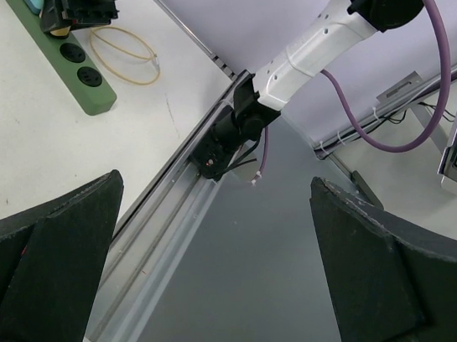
how far left or right do the fingers have to go to be in line with the green power strip at 96,98
a: 19.1 cm right b: 19.1 cm left
b

Quick check: fingertips to the green power strip at 96,98, along the approach axis, how far?
a: 27.2 cm b: 17.6 cm c: 11.4 cm
a

